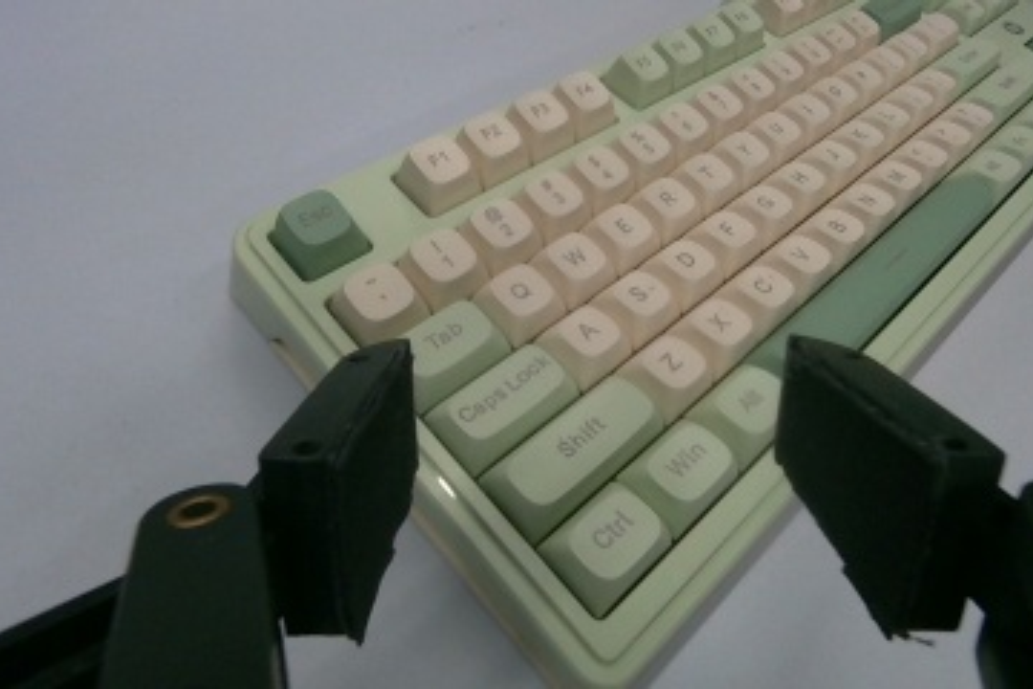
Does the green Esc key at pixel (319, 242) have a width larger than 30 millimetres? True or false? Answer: False
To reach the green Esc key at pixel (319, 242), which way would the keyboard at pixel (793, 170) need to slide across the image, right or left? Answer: Left
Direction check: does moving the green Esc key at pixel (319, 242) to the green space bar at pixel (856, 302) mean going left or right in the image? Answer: Right
